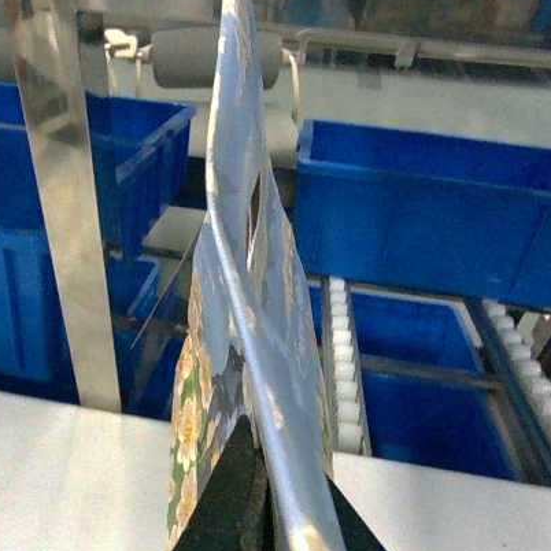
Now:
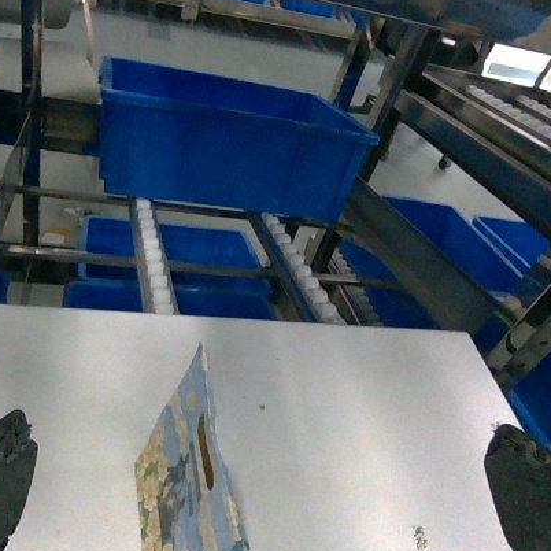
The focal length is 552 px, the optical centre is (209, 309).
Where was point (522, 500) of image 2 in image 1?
on the gripper
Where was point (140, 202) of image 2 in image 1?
[334, 282]
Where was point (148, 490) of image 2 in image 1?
out of view
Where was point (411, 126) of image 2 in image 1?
out of view
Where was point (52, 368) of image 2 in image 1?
hidden
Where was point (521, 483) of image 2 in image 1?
on the gripper
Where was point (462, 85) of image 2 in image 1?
out of view
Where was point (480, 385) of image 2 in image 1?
out of view
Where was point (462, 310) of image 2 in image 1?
out of view
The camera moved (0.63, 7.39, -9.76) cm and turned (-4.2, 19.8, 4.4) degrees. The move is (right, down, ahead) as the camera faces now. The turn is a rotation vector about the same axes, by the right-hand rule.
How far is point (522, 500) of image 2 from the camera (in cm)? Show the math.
In image 1: it moves with the camera, so can't triangulate
Depth ≈ 9.1 cm
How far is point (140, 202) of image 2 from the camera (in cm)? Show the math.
In image 1: (334, 282)
Lens distortion: small
Without the rotation = (334, 282) rotated by (4.2, -19.8, -4.4) degrees = (137, 240)
Shift in y = 240 − 202 = 38 px
Pixels from centre = 240 − 309 = -69 px
Depth = (focal length × move down − pixels from centre × move ahead) / shift = (552 × 7.39 − (-69) × (-9.76)) / 38 = (4079.28 − 673.44) / 38 = 3405.84 / 38 = 89.6 cm
